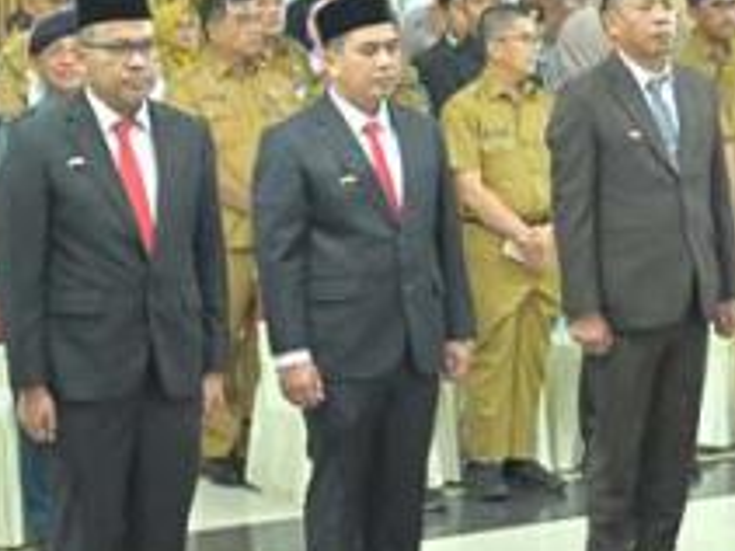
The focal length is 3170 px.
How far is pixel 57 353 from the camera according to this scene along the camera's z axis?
25.0ft

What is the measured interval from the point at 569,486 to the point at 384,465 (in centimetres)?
283

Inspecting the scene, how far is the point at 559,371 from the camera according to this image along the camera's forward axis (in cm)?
1101

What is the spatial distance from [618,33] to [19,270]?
72.1 inches

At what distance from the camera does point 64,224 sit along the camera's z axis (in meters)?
7.66

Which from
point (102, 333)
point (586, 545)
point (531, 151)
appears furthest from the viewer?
point (531, 151)

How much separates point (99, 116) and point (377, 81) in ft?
2.46

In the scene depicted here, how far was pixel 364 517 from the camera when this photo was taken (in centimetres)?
810

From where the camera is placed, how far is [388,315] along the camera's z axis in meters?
8.02

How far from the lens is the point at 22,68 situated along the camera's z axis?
12.0 metres

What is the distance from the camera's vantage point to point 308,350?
26.2 feet

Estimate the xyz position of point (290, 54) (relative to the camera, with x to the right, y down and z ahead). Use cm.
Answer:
(-28, -80, 1147)

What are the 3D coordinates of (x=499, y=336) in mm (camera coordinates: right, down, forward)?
(448, 206, 10724)

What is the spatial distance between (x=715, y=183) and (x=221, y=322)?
1547 mm

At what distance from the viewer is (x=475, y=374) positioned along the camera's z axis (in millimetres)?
10762

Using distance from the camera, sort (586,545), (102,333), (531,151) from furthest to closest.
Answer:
(531,151) → (586,545) → (102,333)

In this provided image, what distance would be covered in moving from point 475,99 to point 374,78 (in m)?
2.61

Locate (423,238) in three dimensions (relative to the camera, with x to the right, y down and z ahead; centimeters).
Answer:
(14, -9, 814)

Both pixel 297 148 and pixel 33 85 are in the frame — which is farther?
pixel 33 85

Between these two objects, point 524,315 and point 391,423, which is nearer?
point 391,423

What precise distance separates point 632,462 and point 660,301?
44 cm

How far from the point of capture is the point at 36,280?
25.0 feet

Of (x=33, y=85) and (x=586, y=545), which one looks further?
(x=33, y=85)
